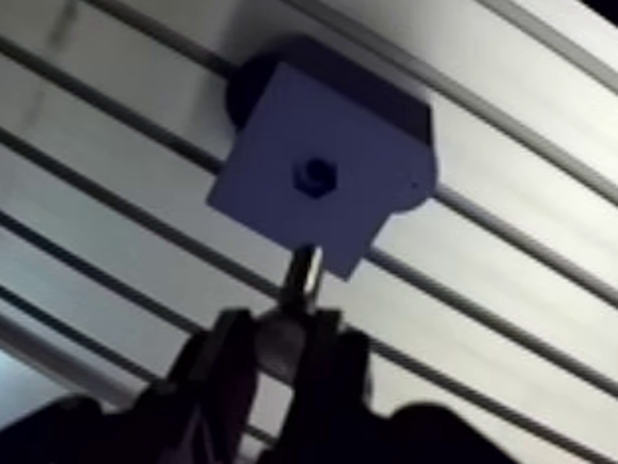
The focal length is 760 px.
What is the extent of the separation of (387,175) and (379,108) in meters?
0.029

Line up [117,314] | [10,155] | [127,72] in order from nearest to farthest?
[127,72], [10,155], [117,314]

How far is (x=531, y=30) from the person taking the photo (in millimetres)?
364

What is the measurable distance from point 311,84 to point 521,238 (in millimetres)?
163

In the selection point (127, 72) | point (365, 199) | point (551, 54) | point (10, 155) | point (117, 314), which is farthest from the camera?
point (117, 314)

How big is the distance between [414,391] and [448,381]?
21 mm

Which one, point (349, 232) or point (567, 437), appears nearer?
point (349, 232)

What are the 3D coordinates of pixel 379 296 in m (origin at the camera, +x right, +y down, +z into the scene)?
(0.040, 0.036, 0.426)

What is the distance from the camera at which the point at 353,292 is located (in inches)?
16.83

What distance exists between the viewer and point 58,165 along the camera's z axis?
0.429 meters

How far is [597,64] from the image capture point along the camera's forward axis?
1.200 feet

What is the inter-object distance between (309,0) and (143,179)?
0.134 meters

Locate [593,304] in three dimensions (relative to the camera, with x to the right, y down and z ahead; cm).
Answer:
(16.1, 4.1, 40.9)

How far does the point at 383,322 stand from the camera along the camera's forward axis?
0.432 meters

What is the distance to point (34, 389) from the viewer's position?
0.475 meters

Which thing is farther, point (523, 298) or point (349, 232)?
point (523, 298)

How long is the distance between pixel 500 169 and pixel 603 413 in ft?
0.575

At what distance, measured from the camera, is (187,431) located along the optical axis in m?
0.129

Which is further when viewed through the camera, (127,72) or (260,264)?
(260,264)

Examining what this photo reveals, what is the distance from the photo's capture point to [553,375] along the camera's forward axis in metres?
0.431

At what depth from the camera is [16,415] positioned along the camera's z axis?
1.598 feet

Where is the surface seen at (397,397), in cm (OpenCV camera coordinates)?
(5.3, 10.0, 45.1)

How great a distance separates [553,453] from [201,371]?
1.227 feet
